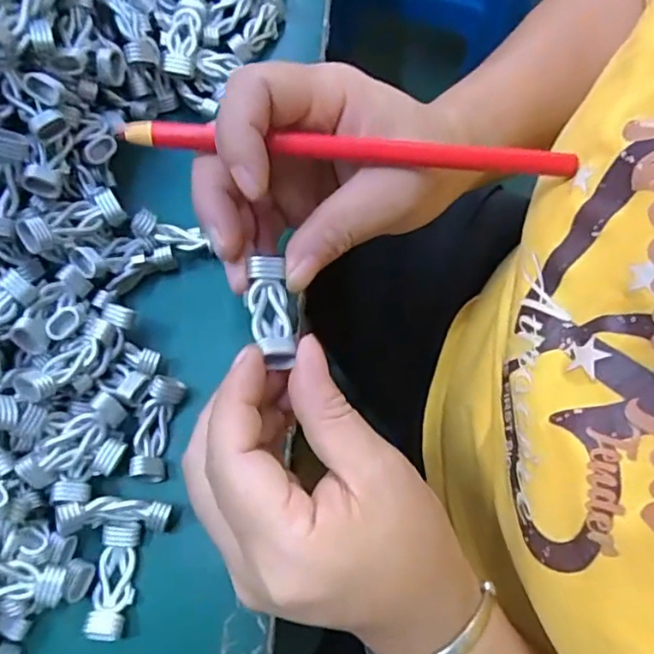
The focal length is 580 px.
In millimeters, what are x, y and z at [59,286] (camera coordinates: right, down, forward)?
(-119, -18, 257)

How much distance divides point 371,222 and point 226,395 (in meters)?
0.09

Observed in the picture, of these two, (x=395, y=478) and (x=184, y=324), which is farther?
(x=184, y=324)

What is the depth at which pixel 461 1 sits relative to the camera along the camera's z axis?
1020 mm

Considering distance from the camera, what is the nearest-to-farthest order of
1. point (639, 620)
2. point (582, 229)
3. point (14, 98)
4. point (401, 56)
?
point (639, 620) < point (582, 229) < point (14, 98) < point (401, 56)

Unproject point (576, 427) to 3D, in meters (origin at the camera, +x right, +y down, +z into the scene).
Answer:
(0.081, 0.033, 0.190)

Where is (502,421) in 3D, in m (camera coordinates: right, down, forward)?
(0.070, 0.038, 0.233)

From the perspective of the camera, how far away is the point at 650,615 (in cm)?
15.4

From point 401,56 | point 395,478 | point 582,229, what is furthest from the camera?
point 401,56

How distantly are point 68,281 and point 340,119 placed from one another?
139mm

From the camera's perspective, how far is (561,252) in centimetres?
22.2

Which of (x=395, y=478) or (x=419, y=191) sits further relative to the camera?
(x=419, y=191)

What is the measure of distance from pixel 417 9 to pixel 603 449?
3.330ft

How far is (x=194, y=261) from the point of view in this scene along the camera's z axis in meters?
0.29

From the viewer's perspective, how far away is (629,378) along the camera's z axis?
0.19m

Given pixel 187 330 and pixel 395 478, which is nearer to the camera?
pixel 395 478

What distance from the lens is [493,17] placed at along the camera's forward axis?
1.05m

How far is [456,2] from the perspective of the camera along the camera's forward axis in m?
1.02

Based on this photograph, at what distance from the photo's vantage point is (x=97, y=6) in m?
0.28

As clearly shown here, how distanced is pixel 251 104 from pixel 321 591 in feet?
0.52

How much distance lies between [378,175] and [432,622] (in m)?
0.16

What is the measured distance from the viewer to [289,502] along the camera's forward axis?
172 mm

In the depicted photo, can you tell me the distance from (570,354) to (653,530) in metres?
0.07
